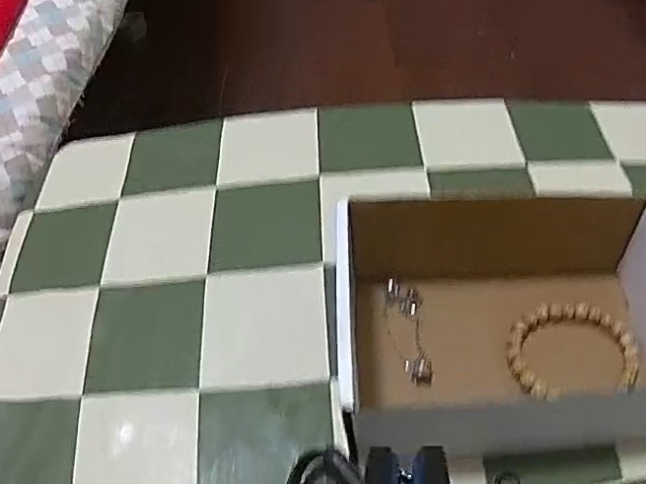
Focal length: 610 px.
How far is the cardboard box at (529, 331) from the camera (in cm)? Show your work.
Physical size ~ 13.9 cm
Edge pixels: (528, 198), (531, 451)
Apparent size = sqrt((531 - 528)**2 + (451 - 198)**2) = 253 px
Distance = focal length * physical size / apparent size = 610 * 13.9 / 253 = 33.5 cm
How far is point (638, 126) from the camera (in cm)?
47.5
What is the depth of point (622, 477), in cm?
30.8
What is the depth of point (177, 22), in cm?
138.6
